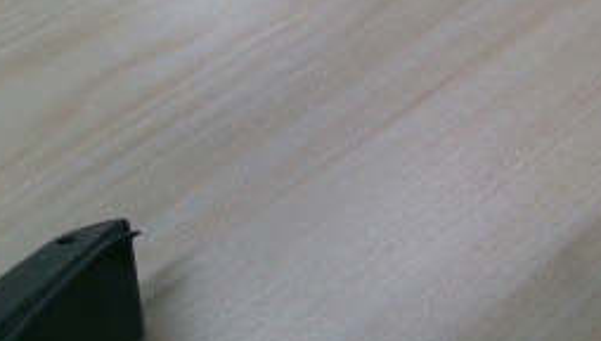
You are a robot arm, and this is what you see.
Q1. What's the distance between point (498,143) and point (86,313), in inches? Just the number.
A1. 3.6

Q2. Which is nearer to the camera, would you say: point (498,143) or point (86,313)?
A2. point (86,313)

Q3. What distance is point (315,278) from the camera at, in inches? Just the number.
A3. 4.1

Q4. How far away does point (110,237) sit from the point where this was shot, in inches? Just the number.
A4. 3.2

